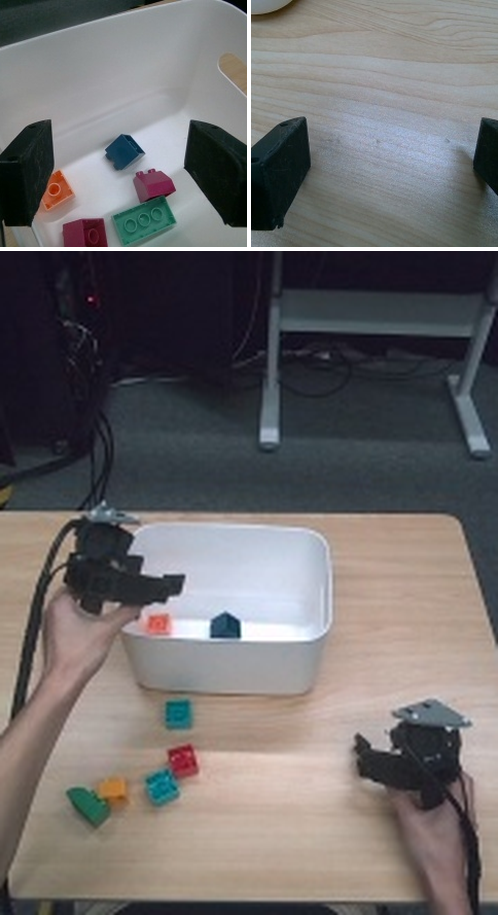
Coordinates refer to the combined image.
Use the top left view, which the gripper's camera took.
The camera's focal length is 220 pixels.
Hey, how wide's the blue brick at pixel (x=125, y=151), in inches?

About 1.4 inches.

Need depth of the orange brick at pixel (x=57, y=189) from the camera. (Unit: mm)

About 231 millimeters.

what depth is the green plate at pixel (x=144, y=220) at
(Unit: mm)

About 235 millimeters.

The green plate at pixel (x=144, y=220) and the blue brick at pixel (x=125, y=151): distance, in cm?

About 7.6 centimeters.

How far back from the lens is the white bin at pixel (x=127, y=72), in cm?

About 26.3 centimeters.

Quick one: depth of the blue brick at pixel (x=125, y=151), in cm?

About 25.7 centimeters.

